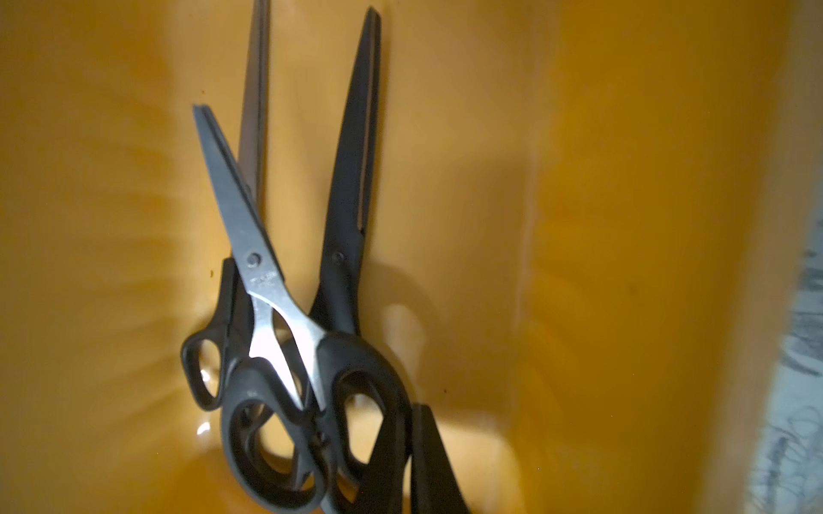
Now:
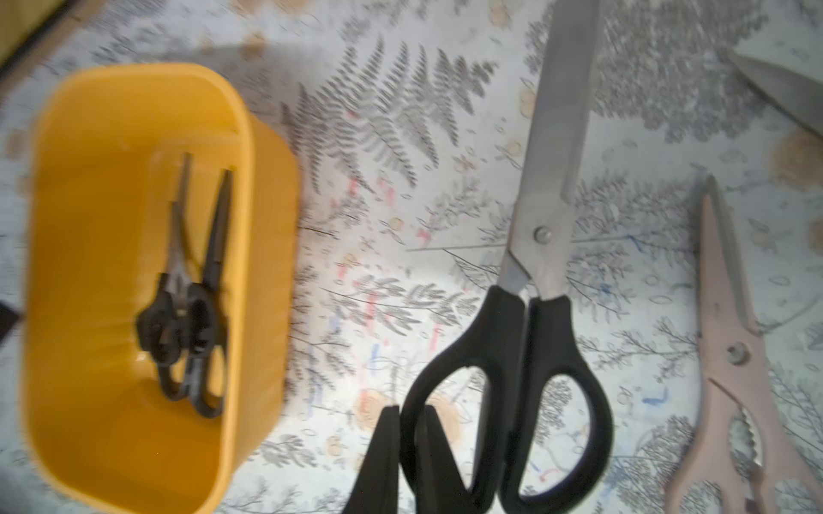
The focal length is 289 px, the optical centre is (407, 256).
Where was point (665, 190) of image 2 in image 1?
out of view
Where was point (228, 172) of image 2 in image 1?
[374, 17]
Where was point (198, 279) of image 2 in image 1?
[312, 266]
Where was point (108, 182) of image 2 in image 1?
[93, 50]
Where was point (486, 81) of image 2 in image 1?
out of view
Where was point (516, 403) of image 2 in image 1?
moved
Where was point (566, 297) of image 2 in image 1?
moved
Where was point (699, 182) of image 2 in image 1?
out of view
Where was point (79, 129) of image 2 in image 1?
out of view
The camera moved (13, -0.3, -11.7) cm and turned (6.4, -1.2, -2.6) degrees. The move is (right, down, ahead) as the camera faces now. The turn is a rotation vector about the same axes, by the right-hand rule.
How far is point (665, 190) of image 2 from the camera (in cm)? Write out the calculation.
Same point in image 1: out of view, so can't triangulate
Estimated depth ≈ 16.5 cm
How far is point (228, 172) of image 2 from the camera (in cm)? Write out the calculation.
Same point in image 1: (374, 17)
Lens distortion: small, but non-square pixels can throw off triangulation
Estimated depth ≈ 21.9 cm
